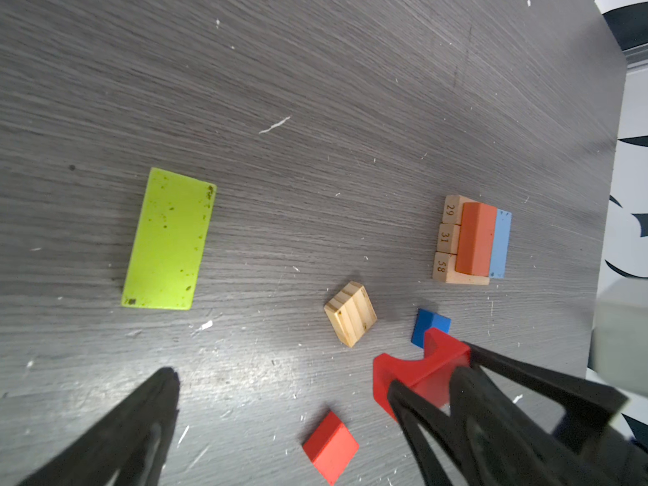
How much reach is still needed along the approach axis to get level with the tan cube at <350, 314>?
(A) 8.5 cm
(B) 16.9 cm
A

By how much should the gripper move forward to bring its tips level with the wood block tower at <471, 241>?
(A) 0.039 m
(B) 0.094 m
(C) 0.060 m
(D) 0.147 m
D

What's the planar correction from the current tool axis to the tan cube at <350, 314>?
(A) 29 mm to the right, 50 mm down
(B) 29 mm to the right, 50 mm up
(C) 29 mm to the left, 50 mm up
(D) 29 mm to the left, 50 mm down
A

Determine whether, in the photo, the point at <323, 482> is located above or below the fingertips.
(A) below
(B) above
A

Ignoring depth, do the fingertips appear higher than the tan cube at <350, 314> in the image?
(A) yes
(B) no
B

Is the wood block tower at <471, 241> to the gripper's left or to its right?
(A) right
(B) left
A

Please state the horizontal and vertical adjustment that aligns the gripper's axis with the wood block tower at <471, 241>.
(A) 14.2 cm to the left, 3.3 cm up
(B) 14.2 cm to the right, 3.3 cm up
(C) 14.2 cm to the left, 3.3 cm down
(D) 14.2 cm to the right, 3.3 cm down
D

